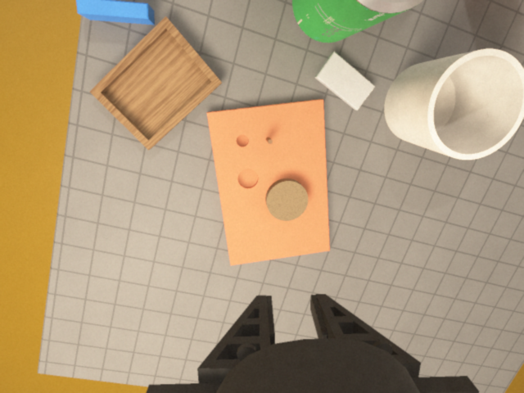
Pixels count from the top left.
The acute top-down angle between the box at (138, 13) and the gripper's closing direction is 4°.
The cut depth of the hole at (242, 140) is 0.5 cm.
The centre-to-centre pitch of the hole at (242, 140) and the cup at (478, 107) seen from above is 18.2 cm.
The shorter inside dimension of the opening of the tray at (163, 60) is 5.4 cm.
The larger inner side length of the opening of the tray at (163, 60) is 7.7 cm.
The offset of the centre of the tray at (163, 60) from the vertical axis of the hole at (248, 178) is 11.5 cm.
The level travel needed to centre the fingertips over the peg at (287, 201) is 3.7 cm.
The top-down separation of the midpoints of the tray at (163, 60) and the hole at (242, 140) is 8.7 cm.
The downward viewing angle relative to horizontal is 71°.
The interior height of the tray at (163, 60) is 0.8 cm.
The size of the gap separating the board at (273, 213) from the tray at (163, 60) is 1.0 cm.
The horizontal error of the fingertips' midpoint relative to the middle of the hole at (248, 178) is 0.6 cm.
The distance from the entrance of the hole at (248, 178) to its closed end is 0.4 cm.
